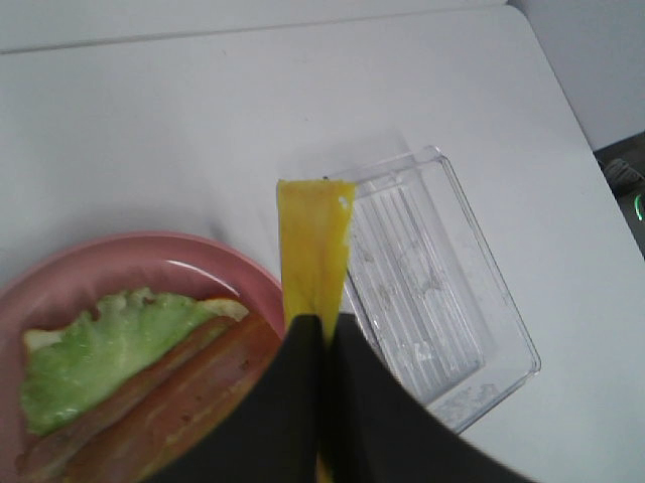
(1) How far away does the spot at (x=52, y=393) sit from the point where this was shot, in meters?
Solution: Estimated at 0.255 metres.
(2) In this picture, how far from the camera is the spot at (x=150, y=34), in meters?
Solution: Looks like 0.369 metres.
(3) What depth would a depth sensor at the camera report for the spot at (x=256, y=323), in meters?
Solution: 0.304 metres.
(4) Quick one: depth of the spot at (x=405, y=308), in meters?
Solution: Roughly 0.403 metres.
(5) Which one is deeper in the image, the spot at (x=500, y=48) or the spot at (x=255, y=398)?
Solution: That would be the spot at (x=500, y=48).
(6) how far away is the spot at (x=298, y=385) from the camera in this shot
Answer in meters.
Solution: 0.085 metres or so.
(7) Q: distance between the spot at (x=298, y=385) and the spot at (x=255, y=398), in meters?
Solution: That's roughly 0.008 metres.
